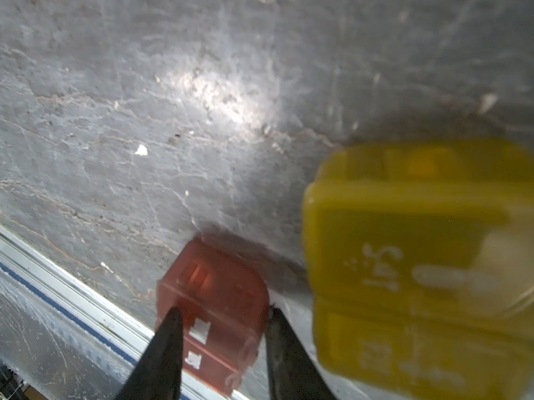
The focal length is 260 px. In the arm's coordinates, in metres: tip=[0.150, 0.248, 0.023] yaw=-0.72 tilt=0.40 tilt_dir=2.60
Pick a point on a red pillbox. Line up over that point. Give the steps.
Red pillbox: at (215, 298)
Going straight down, the gripper lands at: (230, 318)
Offset right in the picture ≈ -0.006 m
Offset up in the picture ≈ 0.007 m
Picture right, in the arm's axes = (cos(yaw), sin(yaw)) = (cos(-0.72), sin(-0.72)) = (0.752, -0.659)
Picture up, in the arm's axes = (-sin(yaw), cos(yaw)) = (0.659, 0.752)
Move = offset right · picture right + offset up · picture up = -0.006 · (0.752, -0.659) + 0.007 · (0.659, 0.752) = (0.000, 0.009) m
New position = tip + move = (0.150, 0.248) + (0.000, 0.009) = (0.150, 0.257) m
Distance to move = √(0.000² + 0.009²) = 0.009 m
Lined up before moving (within 0.02 m)? 0.009 < 0.02, so yes
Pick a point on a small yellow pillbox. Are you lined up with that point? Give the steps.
Small yellow pillbox: at (436, 267)
Going straight down, the gripper lands at: (230, 318)
Offset right in the picture ≈ 0.043 m
Offset up in the picture ≈ 0.055 m
Picture right, in the arm's axes = (cos(yaw), sin(yaw)) = (cos(-0.72), sin(-0.72)) = (0.752, -0.659)
Picture up, in the arm's axes = (-sin(yaw), cos(yaw)) = (0.659, 0.752)
Move = offset right · picture right + offset up · picture up = 0.043 · (0.752, -0.659) + 0.055 · (0.659, 0.752) = (0.069, 0.013) m
New position = tip + move = (0.150, 0.248) + (0.069, 0.013) = (0.219, 0.261) m
Distance to move = √(0.069² + 0.013²) = 0.070 m
Lined up (within 0.02 m)? 0.070 ≥ 0.02, so no
